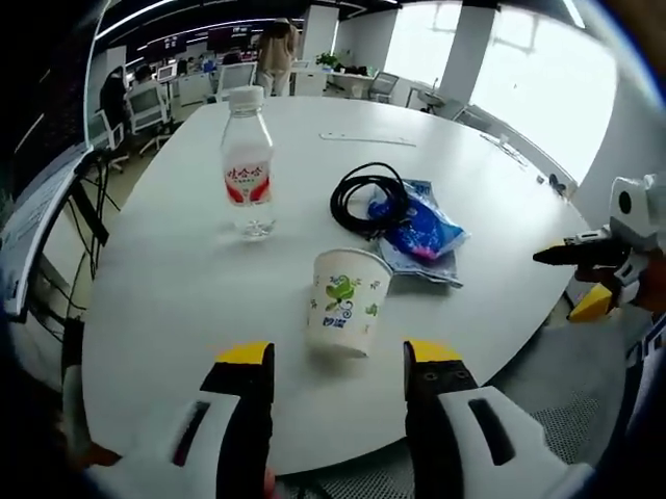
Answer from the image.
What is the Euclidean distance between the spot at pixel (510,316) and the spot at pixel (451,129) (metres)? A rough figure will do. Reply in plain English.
The 3D distance between the spot at pixel (510,316) and the spot at pixel (451,129) comes to 1.08 m.

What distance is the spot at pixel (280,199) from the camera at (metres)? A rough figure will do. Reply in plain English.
Measured from the camera, the spot at pixel (280,199) is 0.31 m away.

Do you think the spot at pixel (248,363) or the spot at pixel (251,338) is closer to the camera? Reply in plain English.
Out of the spot at pixel (248,363) and the spot at pixel (251,338), closest to the camera is the spot at pixel (248,363).

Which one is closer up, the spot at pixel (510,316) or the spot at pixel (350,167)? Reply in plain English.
Measured from the camera, the closer of the spot at pixel (510,316) and the spot at pixel (350,167) is the spot at pixel (510,316).

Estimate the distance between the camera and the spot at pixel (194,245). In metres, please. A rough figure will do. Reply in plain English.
The estimated depth of the spot at pixel (194,245) from the camera is 0.23 m.

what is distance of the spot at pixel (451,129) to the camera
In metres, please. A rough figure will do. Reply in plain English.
Relative to the camera, the spot at pixel (451,129) sits at a depth of 0.94 m.

